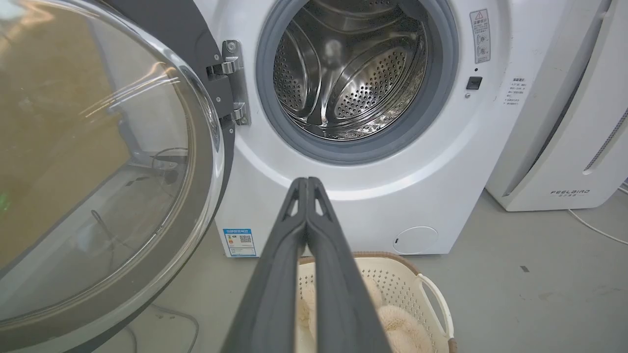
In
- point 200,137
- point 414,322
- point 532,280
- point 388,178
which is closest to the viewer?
point 200,137

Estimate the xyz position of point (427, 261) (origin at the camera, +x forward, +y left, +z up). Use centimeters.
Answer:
(66.2, -32.8, -25.4)

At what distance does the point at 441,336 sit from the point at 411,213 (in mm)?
245

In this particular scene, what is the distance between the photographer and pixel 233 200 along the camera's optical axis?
0.525m

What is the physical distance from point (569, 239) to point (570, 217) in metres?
0.125

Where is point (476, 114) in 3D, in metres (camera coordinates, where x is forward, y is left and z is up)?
(0.431, -0.307, 0.103)

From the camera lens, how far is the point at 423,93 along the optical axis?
1.449 ft

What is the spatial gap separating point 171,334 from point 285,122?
0.528 m

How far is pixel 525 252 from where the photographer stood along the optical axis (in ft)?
2.207

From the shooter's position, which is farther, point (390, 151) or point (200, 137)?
point (390, 151)

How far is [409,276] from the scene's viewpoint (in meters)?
0.477

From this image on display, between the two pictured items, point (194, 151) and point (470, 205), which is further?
point (470, 205)

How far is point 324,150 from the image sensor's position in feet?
1.595

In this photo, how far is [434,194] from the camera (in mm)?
520

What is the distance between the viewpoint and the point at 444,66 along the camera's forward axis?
1.271 ft

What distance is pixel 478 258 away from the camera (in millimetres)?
666

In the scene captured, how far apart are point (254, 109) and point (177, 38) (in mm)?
175
